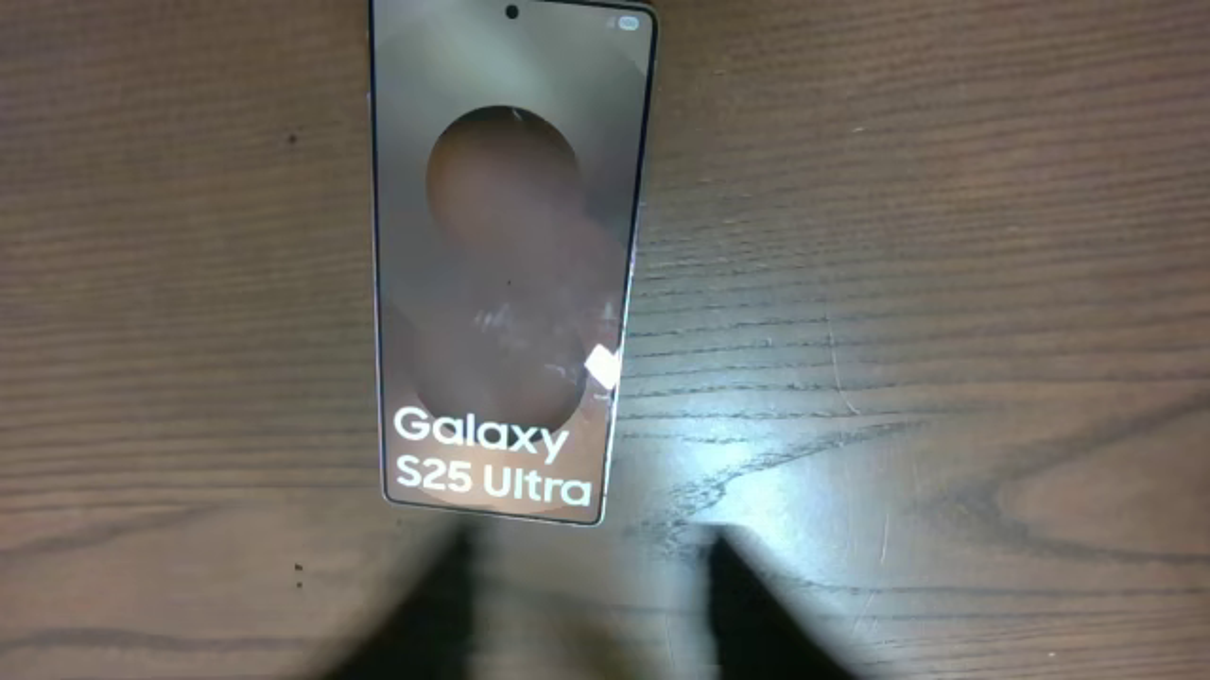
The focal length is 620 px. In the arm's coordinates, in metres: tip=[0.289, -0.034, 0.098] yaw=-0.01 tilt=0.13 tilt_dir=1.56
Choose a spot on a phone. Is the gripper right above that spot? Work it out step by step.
Phone: at (511, 91)
Spot straight below the gripper: (607, 349)
Gap right in the image ≈ -0.027 m
Gap up in the image ≈ 0.073 m
Image right, in the arm's axes = (cos(yaw), sin(yaw)) = (cos(-0.01), sin(-0.01)) = (1.000, -0.010)
Image up, in the arm's axes = (-sin(yaw), cos(yaw)) = (0.010, 1.000)
Move = gap right × image right + gap up × image up = -0.027 × (1.000, -0.010) + 0.073 × (0.010, 1.000) = (-0.026, 0.073) m
New position = tip + move = (0.289, -0.034) + (-0.026, 0.073) = (0.263, 0.039) m
Distance to move = √((-0.026)² + 0.073²) = 0.077 m
Lined up (within 0.02 m)? 0.077 ≥ 0.02, so no
